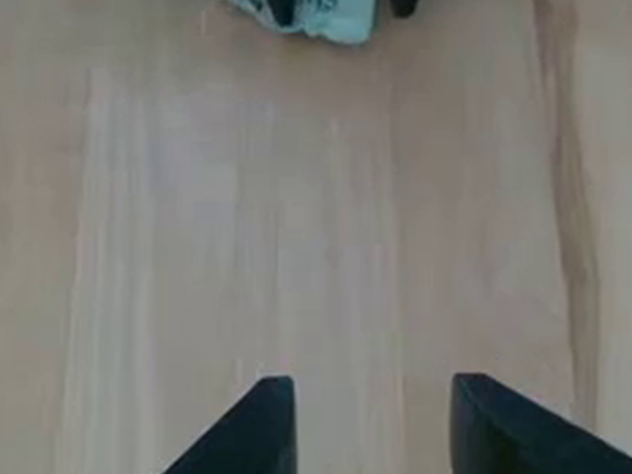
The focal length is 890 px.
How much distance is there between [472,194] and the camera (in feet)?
0.850

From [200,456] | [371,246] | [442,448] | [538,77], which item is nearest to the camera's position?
[200,456]

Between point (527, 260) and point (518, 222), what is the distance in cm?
1.2

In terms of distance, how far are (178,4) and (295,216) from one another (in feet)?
0.273

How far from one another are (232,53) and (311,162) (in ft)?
0.148

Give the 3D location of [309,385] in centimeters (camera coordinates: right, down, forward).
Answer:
(-0.2, 4.0, 23.8)

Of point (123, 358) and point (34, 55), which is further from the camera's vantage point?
point (34, 55)

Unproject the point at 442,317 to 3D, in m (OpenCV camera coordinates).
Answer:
(0.035, 0.022, 0.246)

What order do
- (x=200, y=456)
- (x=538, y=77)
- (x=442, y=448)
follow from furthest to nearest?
(x=538, y=77), (x=442, y=448), (x=200, y=456)

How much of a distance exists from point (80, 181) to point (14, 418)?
2.80 inches

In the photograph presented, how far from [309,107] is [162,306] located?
75 mm

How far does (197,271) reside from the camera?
250mm

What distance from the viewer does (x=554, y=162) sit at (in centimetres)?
26.3

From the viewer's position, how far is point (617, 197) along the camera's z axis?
25.9 centimetres

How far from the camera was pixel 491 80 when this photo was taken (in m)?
0.274

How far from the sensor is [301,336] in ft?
0.799

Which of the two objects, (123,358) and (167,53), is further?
(167,53)

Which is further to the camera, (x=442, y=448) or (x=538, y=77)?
(x=538, y=77)

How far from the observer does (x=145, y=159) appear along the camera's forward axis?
0.263 m

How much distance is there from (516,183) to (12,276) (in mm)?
148

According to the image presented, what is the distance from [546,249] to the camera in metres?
0.253

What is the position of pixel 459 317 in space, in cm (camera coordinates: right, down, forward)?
(3.9, 2.2, 24.6)

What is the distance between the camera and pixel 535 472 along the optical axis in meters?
0.078
